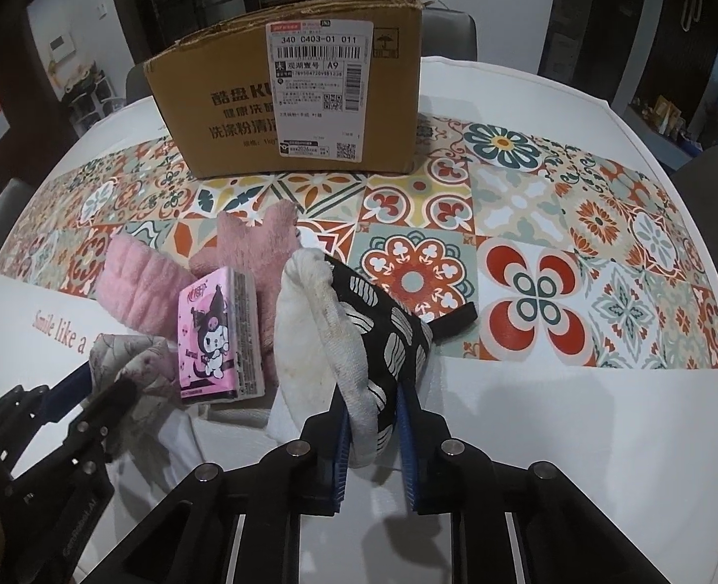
What's the camera depth reading for the surface at x=361, y=366? Tell me briefly. Answer: Looks like 106 millimetres.
Is the surface at x=370, y=262 nearer the camera than the surface at x=506, y=120 is? Answer: yep
Which one's nearer, the surface at x=340, y=554 or the surface at x=331, y=478? Tell me briefly. Answer: The surface at x=331, y=478.
I need the actual distance from the surface at x=506, y=120 to the surface at x=310, y=458, not the on-screen one. Tell me briefly. Answer: Around 409 millimetres, point to point.
The surface at x=310, y=458 — depth? Answer in a sentence. Answer: It's roughly 73 millimetres from the lens.
What's the range from the camera to the surface at x=165, y=194? Tell me briefly. Answer: Roughly 285 millimetres.
Estimate the real-world distance between the surface at x=361, y=366 and the surface at x=340, y=554. Tell me briefly. Answer: Around 116 millimetres, point to point.
